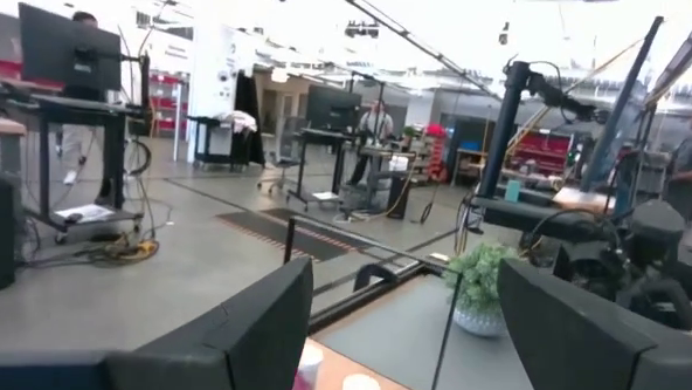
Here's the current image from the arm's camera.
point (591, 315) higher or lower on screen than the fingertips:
lower
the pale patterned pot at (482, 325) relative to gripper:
right by 13.7 centimeters, then down by 26.9 centimeters, then forward by 33.1 centimeters
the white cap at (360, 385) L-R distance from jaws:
left by 2.0 centimeters
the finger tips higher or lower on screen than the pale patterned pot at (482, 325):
higher
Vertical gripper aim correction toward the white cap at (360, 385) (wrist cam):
down
